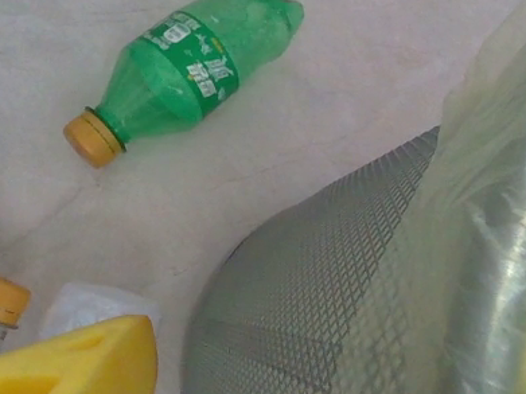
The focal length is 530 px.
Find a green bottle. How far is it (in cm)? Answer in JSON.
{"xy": [182, 67], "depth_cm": 28.8}
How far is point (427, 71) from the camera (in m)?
0.429
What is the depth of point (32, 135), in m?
0.307
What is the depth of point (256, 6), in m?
0.323
